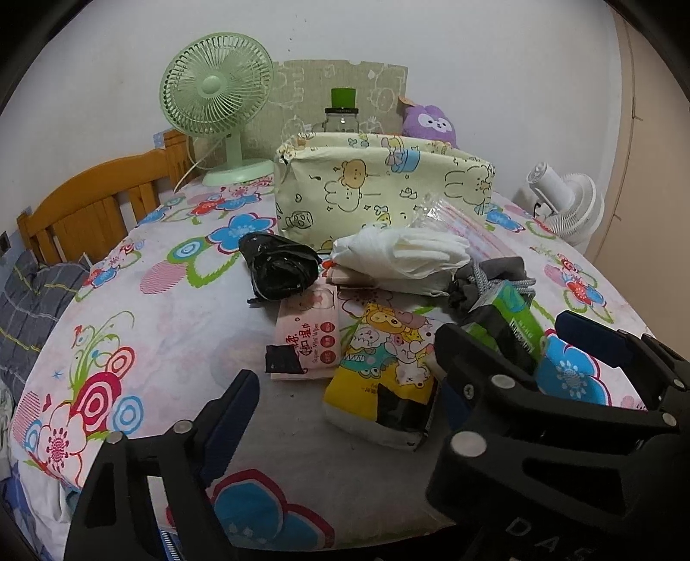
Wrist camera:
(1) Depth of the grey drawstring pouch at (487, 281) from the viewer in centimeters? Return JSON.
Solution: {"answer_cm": 15.3}
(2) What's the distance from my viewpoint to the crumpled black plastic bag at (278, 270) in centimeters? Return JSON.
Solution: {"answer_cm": 13.9}
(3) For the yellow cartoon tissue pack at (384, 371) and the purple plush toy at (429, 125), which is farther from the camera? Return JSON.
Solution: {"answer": "purple plush toy"}
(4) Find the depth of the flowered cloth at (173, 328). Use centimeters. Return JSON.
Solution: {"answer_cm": 16.6}
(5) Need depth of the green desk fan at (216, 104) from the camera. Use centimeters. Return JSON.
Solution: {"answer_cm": 31.8}
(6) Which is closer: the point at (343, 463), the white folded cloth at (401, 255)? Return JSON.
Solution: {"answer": "point at (343, 463)"}
